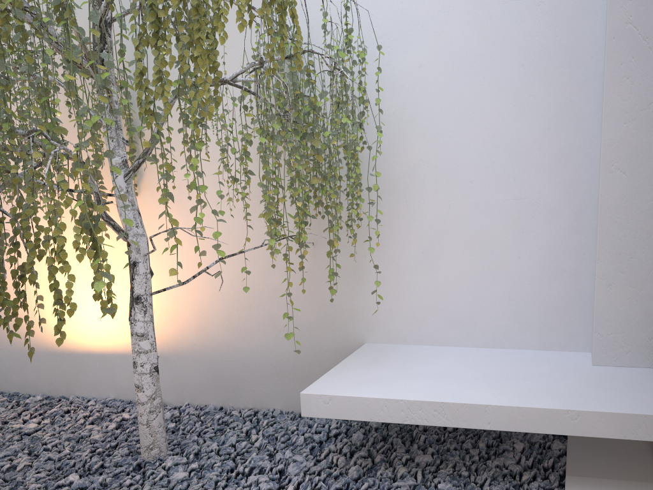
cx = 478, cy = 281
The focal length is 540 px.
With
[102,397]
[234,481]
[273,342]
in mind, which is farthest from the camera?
[102,397]

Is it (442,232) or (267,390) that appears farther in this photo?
(267,390)

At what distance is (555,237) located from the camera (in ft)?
8.34

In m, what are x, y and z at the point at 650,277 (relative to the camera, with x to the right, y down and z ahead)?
(0.74, -0.01, 2.31)

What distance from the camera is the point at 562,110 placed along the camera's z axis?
2.43m

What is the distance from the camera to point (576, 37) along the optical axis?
237 cm

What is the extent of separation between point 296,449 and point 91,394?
5.18 ft

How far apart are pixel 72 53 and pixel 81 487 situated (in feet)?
5.85

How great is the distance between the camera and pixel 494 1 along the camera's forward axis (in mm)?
2405

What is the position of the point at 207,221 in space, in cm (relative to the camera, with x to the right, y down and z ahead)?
(-145, -32, 287)

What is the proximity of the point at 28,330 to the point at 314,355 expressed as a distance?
1.44 metres

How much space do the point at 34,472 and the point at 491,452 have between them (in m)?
2.02

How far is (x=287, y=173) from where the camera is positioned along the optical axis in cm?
246

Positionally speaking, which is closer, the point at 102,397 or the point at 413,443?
the point at 413,443

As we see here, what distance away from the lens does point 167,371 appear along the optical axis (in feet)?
10.1

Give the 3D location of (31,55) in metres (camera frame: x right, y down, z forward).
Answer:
(-1.98, -0.99, 2.36)

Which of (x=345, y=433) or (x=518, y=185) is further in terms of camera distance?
(x=345, y=433)

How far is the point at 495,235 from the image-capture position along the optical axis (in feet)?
8.51

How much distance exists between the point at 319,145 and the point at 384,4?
880mm

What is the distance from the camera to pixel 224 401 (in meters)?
3.05

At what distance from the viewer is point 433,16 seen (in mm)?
2466

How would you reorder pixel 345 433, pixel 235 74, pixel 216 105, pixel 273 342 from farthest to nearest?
pixel 273 342, pixel 345 433, pixel 235 74, pixel 216 105

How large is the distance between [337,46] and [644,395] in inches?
73.0
